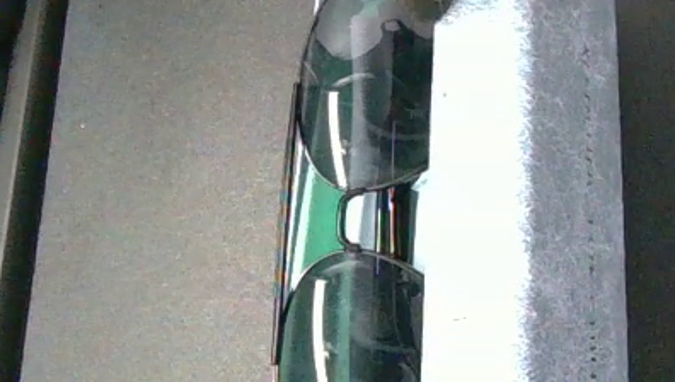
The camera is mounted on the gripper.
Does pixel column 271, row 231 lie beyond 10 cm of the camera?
Yes
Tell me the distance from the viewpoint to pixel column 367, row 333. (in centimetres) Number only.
16.0
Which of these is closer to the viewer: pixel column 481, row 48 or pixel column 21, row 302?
pixel column 481, row 48
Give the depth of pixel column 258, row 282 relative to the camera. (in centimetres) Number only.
21.1
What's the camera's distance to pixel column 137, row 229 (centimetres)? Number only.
22.9
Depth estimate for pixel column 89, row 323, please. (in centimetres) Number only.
22.7
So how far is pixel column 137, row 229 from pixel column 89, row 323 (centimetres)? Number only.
2.8
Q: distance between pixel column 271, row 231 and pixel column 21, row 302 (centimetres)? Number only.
8.2
